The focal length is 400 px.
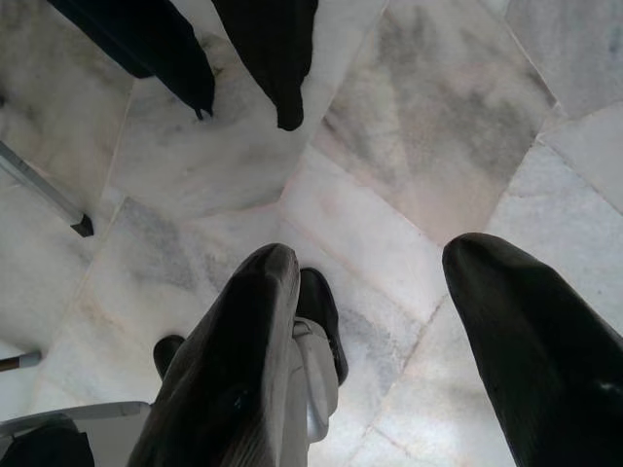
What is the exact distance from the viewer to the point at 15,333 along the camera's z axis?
2.240 ft

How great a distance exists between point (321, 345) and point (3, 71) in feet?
2.454

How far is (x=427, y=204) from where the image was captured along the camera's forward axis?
24.35 inches

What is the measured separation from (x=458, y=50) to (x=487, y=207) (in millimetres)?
254

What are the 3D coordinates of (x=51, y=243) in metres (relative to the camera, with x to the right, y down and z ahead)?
(-0.452, 0.032, 0.676)

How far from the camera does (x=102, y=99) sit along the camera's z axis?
2.198 ft

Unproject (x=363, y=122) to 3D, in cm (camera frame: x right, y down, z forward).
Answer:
(8.5, -16.7, 62.8)

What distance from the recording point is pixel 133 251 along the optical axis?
2.171 ft

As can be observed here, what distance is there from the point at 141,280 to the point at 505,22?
2.381ft

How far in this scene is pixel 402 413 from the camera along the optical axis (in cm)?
61.4

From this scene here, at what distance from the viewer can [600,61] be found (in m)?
0.604

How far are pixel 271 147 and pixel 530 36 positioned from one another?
0.445 m

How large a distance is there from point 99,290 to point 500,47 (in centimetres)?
77.2

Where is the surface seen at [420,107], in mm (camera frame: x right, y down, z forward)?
(174, -189, 621)

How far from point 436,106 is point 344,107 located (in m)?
0.147

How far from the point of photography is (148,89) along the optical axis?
2.169 ft

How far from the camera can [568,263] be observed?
60.5cm

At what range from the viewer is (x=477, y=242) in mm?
92
